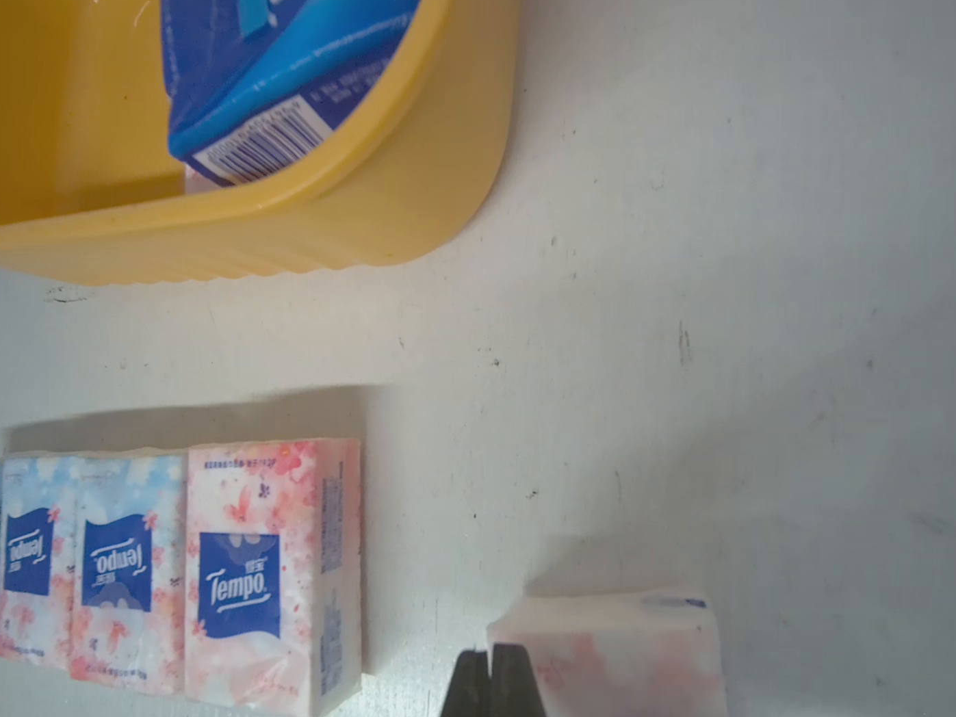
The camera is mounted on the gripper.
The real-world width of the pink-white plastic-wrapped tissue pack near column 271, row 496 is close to 5.3 cm.
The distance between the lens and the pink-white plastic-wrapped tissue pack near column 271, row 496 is 13.4 cm.
